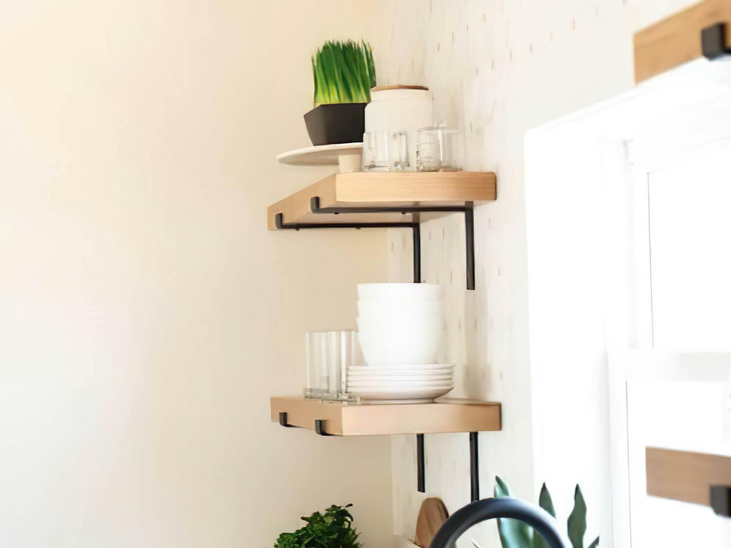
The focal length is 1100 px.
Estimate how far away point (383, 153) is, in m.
2.176
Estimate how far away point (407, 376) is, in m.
2.115
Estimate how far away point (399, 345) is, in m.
2.125
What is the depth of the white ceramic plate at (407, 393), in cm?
211.9
